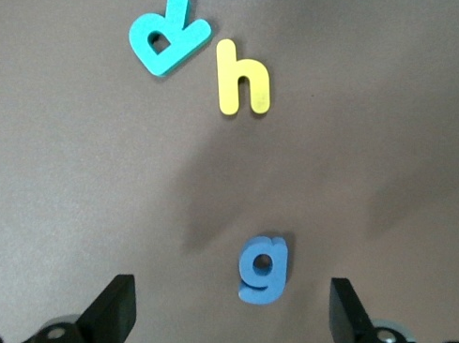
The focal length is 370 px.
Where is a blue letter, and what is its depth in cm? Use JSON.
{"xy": [264, 283], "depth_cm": 18.0}
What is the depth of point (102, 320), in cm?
12.1
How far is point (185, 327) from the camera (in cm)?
18.8
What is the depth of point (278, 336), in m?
0.192
